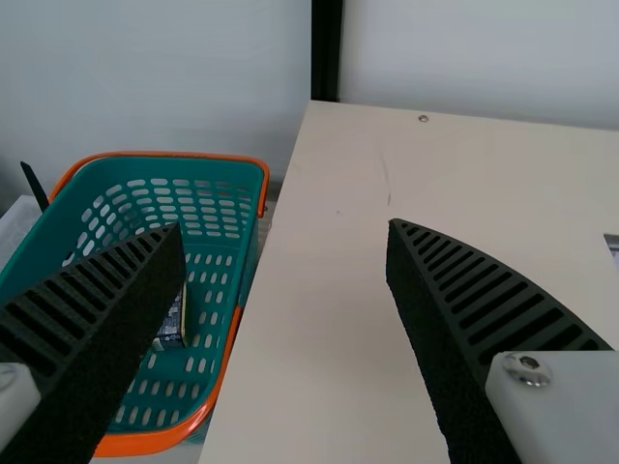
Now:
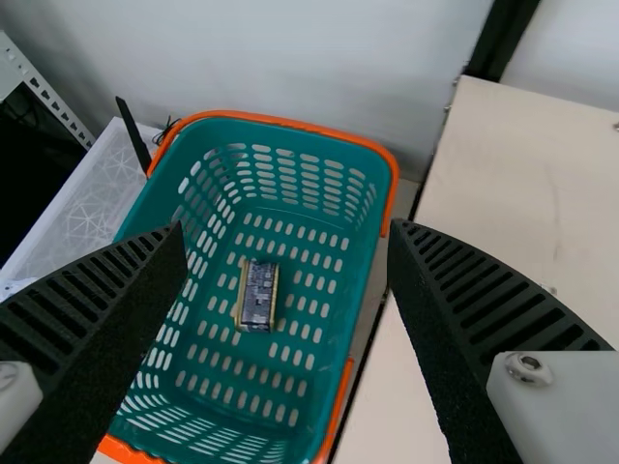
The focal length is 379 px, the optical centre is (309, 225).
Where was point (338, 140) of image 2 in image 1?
[221, 161]
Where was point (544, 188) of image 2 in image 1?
[375, 162]
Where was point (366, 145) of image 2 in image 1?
[244, 160]
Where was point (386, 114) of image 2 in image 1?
[269, 151]
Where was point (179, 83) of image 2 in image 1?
[86, 155]
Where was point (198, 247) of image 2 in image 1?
hidden
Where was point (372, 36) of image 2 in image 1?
[241, 86]
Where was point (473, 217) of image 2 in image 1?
[325, 187]
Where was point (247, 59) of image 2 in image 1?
[145, 122]
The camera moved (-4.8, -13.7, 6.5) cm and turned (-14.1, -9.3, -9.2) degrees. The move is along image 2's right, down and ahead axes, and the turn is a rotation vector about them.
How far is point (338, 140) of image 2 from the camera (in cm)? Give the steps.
Match in image 1: (221, 161)
Lens distortion: small
With the camera's turn undone = (221, 161) rotated by (14.1, 9.3, 9.2) degrees = (299, 52)
Disparity in y = 52 - 140 = -88 px
Pixels from centre = 52 - 225 = -173 px
Depth = (focal length · move down - pixels from centre · move ahead) / disparity = (379 · (-13.7) - (-173) · 6.5) / (-88) = (-5192.3 - (-1124.5)) / (-88) = -4067.8 / (-88) = 46.2 cm
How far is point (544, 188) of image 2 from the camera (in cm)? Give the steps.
Match in image 1: (375, 162)
Lens distortion: small
With the camera's turn undone = (375, 162) rotated by (14.1, 9.3, 9.2) degrees = (467, 73)
Disparity in y = 73 - 188 = -115 px
Pixels from centre = 73 - 225 = -152 px
Depth = (focal length · move down - pixels from centre · move ahead) / disparity = (379 · (-13.7) - (-152) · 6.5) / (-115) = (-5192.3 - (-988)) / (-115) = -4204.3 / (-115) = 36.6 cm
